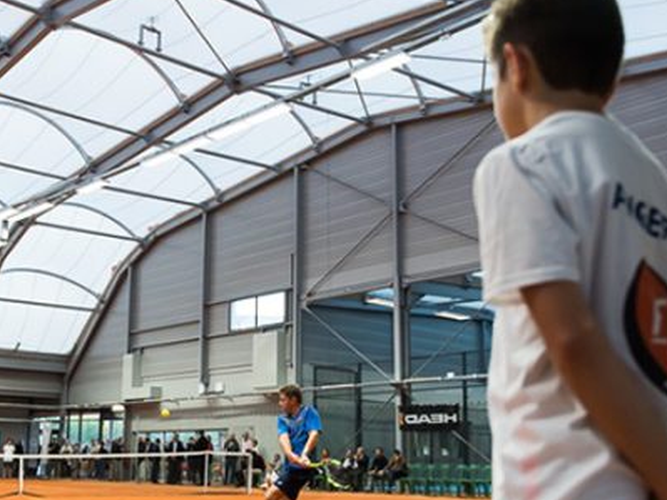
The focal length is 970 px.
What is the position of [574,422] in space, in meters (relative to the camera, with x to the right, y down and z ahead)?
(0.35, 0.25, 1.45)

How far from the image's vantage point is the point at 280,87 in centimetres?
2588

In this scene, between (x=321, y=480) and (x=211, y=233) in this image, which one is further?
(x=211, y=233)

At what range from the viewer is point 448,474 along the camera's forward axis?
2535 cm

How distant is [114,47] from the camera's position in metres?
23.9

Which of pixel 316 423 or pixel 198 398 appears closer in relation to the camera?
pixel 316 423

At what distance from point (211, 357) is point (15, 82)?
40.2 ft

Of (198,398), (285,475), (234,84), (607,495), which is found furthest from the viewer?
(198,398)

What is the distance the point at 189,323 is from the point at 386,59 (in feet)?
57.2

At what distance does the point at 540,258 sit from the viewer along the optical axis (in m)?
1.44

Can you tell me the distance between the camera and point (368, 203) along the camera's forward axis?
2940 cm

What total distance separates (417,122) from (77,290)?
53.5 feet

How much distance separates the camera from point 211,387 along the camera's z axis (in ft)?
107

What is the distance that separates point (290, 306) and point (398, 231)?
15.9 ft

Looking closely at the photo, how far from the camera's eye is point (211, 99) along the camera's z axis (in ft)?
85.5

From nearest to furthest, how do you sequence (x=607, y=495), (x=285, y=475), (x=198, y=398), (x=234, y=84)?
1. (x=607, y=495)
2. (x=285, y=475)
3. (x=234, y=84)
4. (x=198, y=398)

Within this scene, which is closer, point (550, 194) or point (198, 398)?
point (550, 194)

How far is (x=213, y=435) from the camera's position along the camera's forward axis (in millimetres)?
32862

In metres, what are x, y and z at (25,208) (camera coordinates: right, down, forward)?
(-9.24, -1.26, 28.69)

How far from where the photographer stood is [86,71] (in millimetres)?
24805

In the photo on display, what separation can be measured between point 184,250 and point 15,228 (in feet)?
19.8

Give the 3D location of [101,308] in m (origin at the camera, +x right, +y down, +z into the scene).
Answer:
(-9.31, 2.34, 38.37)

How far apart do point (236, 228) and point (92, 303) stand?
8407 mm
